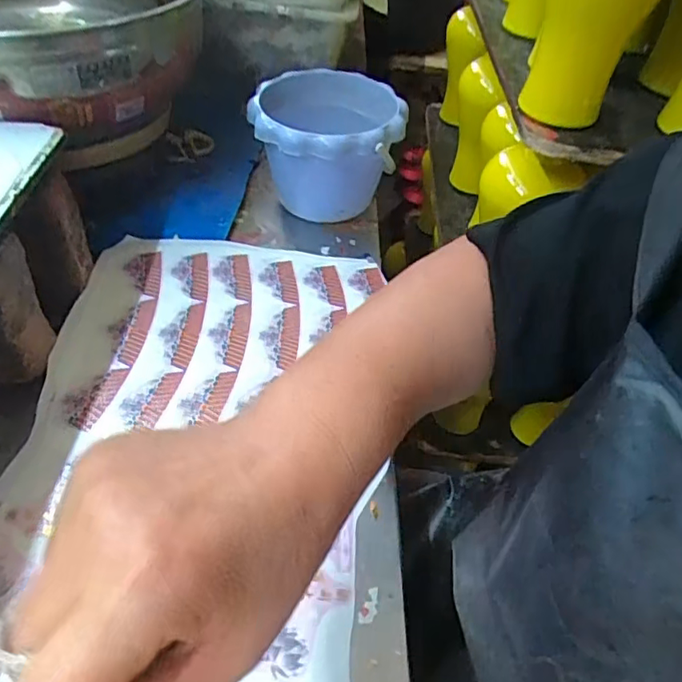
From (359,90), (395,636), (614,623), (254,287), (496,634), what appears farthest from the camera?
(359,90)

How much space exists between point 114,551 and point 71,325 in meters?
0.375

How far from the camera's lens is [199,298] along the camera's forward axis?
51.9cm

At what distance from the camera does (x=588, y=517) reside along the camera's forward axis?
0.693 ft

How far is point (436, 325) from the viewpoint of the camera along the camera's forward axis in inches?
11.47

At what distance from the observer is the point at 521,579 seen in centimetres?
23.4

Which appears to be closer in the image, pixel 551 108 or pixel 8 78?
pixel 8 78

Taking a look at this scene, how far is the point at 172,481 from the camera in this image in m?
0.171

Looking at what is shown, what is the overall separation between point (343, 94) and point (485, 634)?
543 millimetres

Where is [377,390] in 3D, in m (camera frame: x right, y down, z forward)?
(0.015, 0.021, 0.238)

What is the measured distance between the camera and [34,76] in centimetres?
42.5

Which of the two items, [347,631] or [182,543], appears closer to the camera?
[182,543]

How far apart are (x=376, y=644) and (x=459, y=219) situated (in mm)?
594

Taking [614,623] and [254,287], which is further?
[254,287]

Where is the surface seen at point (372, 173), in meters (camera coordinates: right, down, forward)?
(0.032, -0.171, 0.571)

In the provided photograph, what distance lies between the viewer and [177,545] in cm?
15.2

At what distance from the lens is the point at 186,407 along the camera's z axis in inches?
16.90

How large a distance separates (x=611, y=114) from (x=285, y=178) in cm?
31.0

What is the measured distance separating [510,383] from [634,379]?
113mm

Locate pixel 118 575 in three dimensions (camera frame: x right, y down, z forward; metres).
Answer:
(-0.058, 0.061, 0.145)

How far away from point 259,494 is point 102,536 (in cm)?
4.9

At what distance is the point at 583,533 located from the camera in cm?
21.2

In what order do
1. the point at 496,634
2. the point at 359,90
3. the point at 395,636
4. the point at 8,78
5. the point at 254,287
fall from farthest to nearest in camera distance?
the point at 359,90
the point at 254,287
the point at 8,78
the point at 395,636
the point at 496,634
